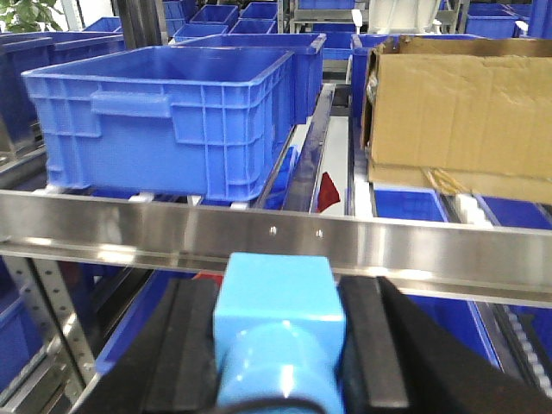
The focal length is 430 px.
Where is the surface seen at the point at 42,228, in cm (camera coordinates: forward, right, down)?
(60.6, -31.9, 4.6)

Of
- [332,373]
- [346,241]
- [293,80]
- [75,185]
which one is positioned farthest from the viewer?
[293,80]

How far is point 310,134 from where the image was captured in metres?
0.92

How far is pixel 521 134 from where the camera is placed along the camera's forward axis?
56.8cm

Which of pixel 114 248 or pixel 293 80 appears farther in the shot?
pixel 293 80

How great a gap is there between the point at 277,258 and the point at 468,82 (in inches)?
21.17

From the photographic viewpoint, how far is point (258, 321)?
0.10 m

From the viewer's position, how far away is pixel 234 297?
100mm

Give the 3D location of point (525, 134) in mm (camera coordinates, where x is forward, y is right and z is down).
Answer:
(566, 324, -79)

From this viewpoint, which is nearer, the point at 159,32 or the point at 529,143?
the point at 529,143

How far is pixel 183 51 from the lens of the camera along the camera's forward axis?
3.222 feet

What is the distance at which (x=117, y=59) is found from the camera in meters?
0.84

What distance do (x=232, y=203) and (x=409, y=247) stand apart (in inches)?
9.62

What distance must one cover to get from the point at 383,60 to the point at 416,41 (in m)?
0.33

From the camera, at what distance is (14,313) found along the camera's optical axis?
34.92 inches

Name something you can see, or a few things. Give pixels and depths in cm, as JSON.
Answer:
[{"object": "steel shelf rail", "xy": [260, 231], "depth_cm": 55.0}, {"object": "bright blue block", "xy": [276, 289], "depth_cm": 10.3}, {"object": "blue bin", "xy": [165, 113], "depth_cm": 55.4}]

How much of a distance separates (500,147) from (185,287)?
1.897 ft

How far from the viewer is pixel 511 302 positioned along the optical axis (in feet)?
1.74
